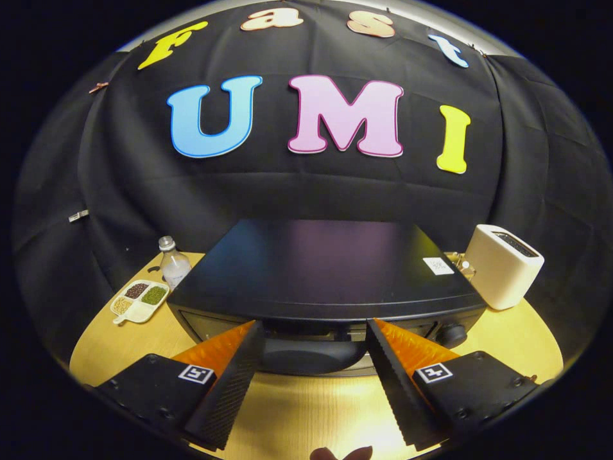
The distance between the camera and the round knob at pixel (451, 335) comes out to 14.4 centimeters.
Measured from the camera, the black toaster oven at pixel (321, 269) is 20.7 centimeters away.
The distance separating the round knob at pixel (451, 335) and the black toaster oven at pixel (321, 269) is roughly 15.9 centimeters.
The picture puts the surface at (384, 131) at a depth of 53.8 centimeters.
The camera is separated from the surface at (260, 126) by 53.1 centimeters.
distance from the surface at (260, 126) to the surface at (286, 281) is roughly 53.6 centimeters
